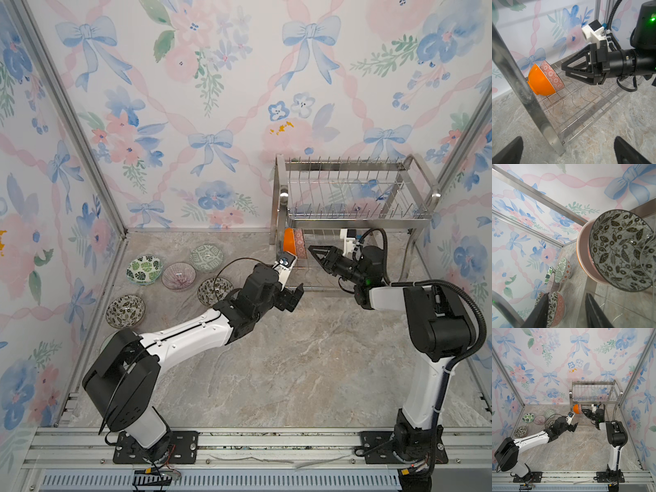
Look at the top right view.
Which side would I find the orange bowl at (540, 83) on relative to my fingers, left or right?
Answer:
left
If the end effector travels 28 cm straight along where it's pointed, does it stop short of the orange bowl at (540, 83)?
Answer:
no
